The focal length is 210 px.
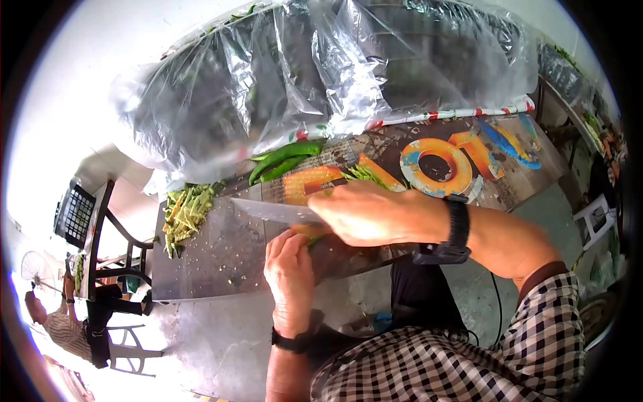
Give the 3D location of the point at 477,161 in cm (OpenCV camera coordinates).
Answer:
(32.4, -9.5, 32.7)

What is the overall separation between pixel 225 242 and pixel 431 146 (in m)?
0.447

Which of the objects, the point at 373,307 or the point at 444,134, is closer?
the point at 444,134

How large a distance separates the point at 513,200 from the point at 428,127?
24.6 cm

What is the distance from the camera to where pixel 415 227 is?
0.165m

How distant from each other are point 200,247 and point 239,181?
0.163 m

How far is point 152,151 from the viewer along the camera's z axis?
0.847 ft

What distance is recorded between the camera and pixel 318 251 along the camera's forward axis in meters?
0.312

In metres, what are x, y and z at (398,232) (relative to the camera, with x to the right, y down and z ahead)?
(0.069, 0.022, 0.174)

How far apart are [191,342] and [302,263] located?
51.88 inches

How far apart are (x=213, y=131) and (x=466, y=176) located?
0.550 metres

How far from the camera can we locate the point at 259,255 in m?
0.330

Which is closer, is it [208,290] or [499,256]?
[499,256]

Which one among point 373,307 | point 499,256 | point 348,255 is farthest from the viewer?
point 373,307

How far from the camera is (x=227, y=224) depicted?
37.1cm

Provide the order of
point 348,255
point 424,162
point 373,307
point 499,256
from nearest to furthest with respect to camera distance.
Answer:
1. point 499,256
2. point 348,255
3. point 424,162
4. point 373,307

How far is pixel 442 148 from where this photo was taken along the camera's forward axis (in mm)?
358

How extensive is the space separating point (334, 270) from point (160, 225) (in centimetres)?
47.2

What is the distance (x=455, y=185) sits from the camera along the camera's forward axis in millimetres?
315

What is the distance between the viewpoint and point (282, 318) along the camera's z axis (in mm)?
251

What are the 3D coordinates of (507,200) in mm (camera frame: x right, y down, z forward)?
(367, -13, 277)

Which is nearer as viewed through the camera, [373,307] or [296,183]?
[296,183]

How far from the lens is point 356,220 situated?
0.197 m
